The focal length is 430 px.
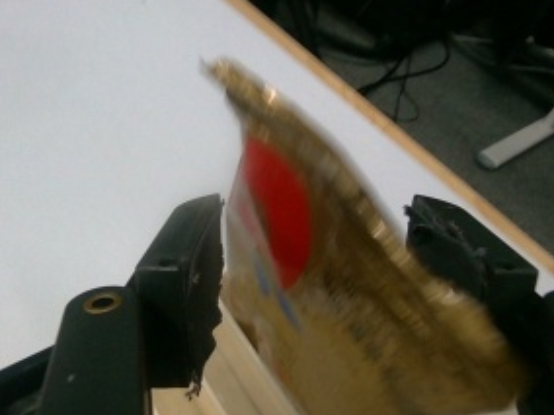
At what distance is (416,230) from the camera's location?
0.094m

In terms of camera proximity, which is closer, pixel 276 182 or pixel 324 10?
pixel 276 182

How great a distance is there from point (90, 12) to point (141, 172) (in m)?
0.228

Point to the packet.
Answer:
(328, 299)

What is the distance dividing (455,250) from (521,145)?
5.007 ft

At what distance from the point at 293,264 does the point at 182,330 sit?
0.037 m

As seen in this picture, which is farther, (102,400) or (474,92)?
(474,92)

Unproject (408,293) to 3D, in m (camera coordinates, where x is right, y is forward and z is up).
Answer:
(0.021, 0.069, -0.014)

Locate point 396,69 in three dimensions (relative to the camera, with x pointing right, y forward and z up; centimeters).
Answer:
(45.6, 161.7, 52.7)

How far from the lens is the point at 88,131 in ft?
1.101

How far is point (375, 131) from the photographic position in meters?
0.383

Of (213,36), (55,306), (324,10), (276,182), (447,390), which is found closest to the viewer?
(447,390)

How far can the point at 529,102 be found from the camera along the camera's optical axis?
161.5 centimetres

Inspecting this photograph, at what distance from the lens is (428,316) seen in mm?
68

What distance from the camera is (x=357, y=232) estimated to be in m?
0.071

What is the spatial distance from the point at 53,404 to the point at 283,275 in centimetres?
5.2

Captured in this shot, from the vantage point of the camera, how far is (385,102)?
4.896 feet

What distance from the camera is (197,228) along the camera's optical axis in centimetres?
8.7
